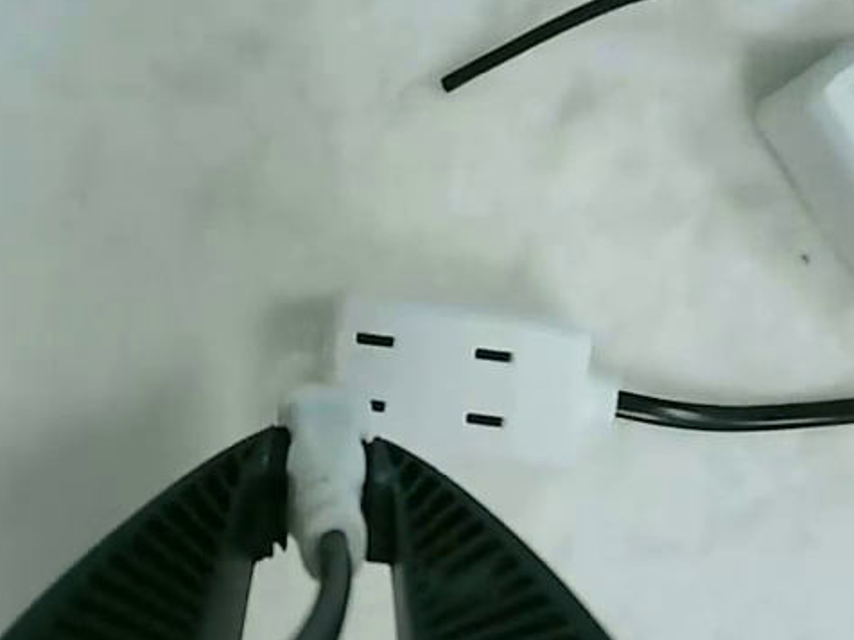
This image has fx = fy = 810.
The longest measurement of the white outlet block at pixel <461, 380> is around 5.8 centimeters.
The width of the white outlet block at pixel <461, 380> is 3.2 centimeters.
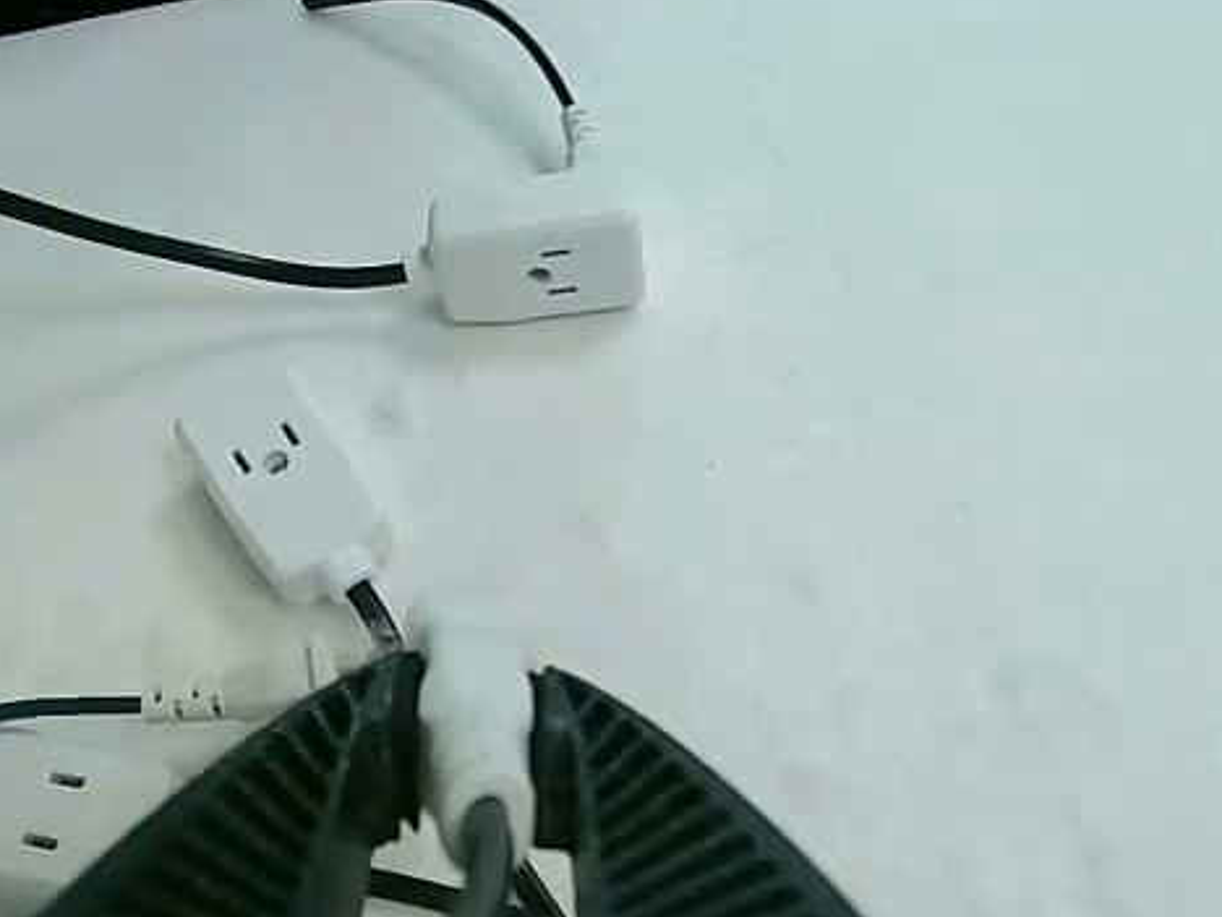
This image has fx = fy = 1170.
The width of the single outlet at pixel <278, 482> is 2.9 centimeters.
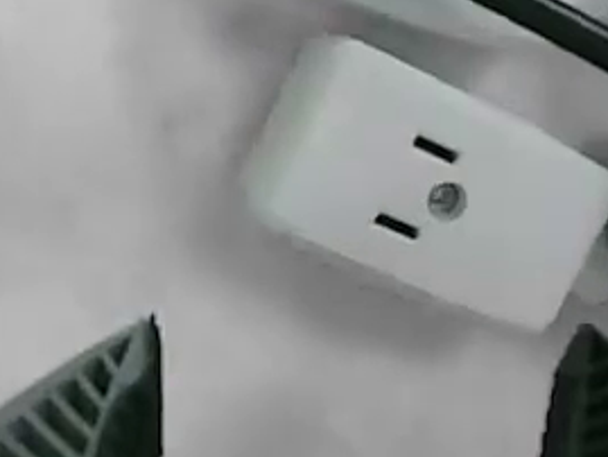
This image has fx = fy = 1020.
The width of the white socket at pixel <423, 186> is 2.9 centimeters.
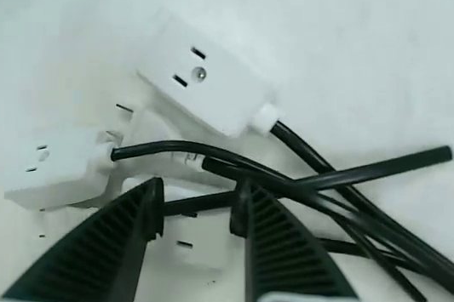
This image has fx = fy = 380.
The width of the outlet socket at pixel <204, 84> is 2.5 centimeters.
